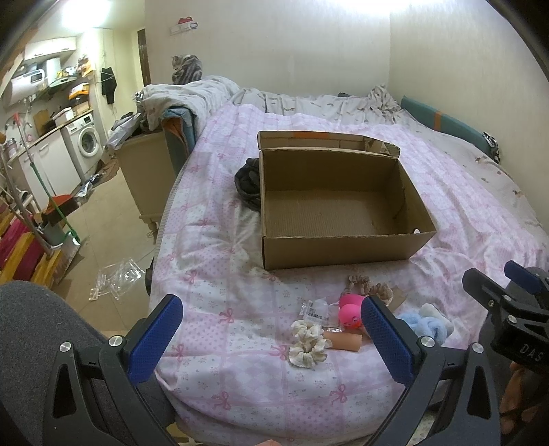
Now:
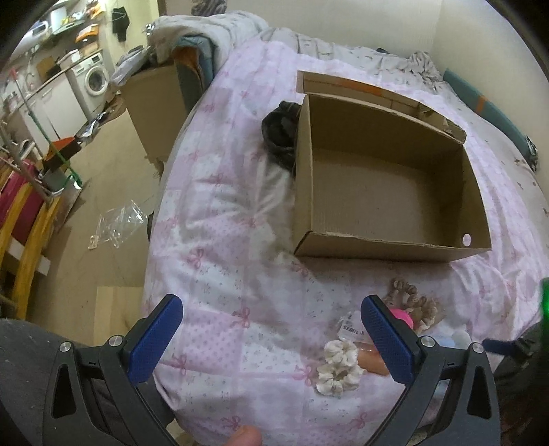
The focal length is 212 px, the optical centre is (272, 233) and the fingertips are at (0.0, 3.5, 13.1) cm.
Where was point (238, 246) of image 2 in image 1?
[222, 265]
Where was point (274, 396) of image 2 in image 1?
[257, 369]
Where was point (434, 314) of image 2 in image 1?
[390, 295]
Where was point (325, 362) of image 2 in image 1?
[295, 342]
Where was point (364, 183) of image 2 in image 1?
[319, 210]
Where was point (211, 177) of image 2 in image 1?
[199, 221]
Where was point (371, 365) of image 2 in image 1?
[340, 344]
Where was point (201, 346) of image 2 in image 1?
[195, 336]
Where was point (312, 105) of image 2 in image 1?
[266, 158]
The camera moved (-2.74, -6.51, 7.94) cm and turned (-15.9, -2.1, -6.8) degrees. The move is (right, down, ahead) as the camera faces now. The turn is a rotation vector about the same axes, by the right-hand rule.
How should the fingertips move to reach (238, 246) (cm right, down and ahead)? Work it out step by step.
Match in image 1: (222, 265)
Lens distortion: small
Without the rotation = (222, 265) rotated by (15.9, 2.1, 6.8) degrees = (230, 200)
Parallax in y = 200 - 246 = -46 px
Pixels from centre = 200 - 233 = -33 px
Depth = (focal length * move down - pixels from centre * move ahead) / parallax = (212 * (-6.51) - (-33) * 7.94) / (-46) = (-1380.12 - (-262.02)) / (-46) = -1118.1 / (-46) = 24.3 cm
Right of the camera = (x - centre x) * depth / focal length = (238 - 272) * 24.3 / 212 = -3.9 cm
Down from the camera = (y - centre y) * depth / focal length = (246 - 233) * 24.3 / 212 = 1.5 cm
Offset = (right, down, depth) - fingertips = (-3.9, 1.5, 24.3) - (0.0, 3.5, 13.1) = (-3.9, -2.0, 11.2) cm
Would closing now pinch that exact spot? no
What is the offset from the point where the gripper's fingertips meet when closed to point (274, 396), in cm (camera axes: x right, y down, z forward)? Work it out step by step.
Match in image 1: (257, 369)
Lens distortion: too large to triangulate
Depth ≈ 15.7 cm
Right of the camera ≈ 0.2 cm
Down from the camera ≈ 15.4 cm
Offset = (right, down, depth) - fingertips = (0.2, 15.4, 15.7) - (0.0, 3.5, 13.1) = (0.2, 11.9, 2.6) cm
Would closing now pinch that exact spot? no
